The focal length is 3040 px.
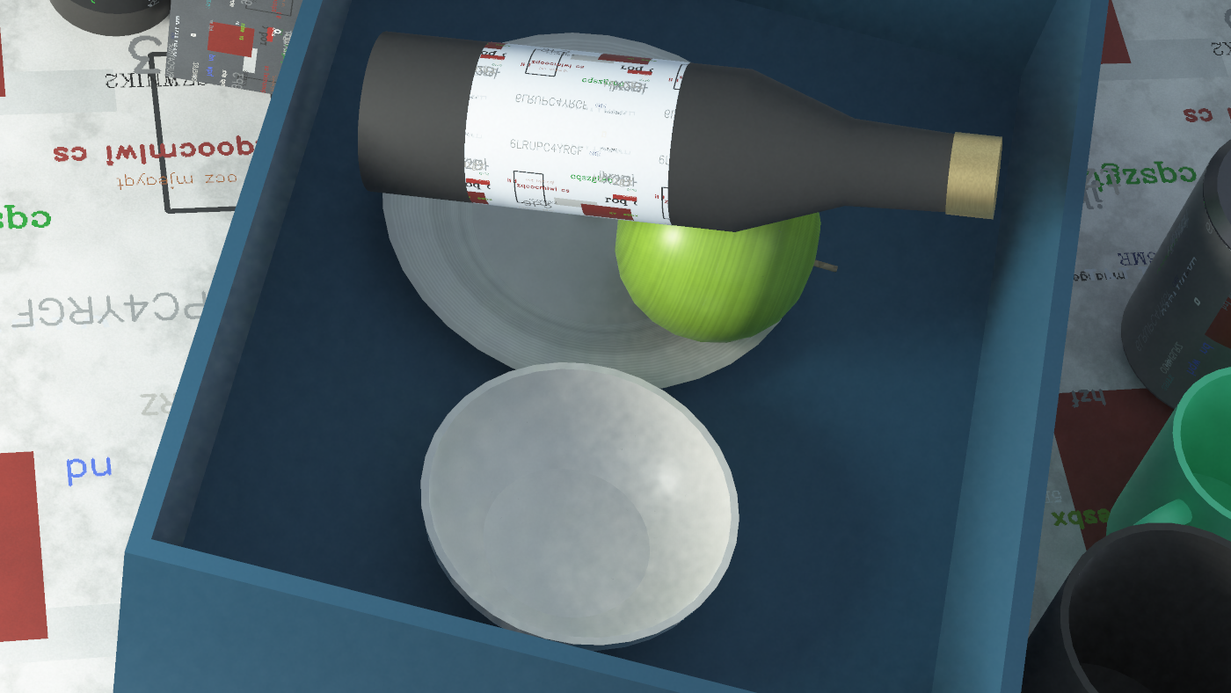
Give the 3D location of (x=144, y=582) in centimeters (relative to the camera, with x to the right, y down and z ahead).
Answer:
(-15.6, 7.8, 100.5)

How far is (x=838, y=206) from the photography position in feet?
3.629

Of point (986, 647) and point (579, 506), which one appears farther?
point (579, 506)

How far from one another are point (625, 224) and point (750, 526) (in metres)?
0.126

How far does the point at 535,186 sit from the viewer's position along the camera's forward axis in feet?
3.625

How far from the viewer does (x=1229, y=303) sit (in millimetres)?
1173

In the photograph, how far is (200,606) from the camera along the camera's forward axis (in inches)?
39.80

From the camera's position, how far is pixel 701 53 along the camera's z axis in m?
1.293

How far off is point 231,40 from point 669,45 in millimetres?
192

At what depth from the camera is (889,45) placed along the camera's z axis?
1.313 meters

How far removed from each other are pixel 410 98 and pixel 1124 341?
0.330 metres

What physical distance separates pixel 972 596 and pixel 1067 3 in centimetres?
27.2

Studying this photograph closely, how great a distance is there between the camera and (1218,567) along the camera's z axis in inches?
42.83

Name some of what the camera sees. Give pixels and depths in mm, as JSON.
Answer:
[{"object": "bottle", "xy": [642, 139], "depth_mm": 1089}]

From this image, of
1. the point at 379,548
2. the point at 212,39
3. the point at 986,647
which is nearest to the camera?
the point at 986,647

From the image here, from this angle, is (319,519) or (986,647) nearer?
(986,647)

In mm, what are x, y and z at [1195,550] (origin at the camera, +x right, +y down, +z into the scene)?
(207, 73, 1086)

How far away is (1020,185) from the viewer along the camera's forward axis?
1.245 metres
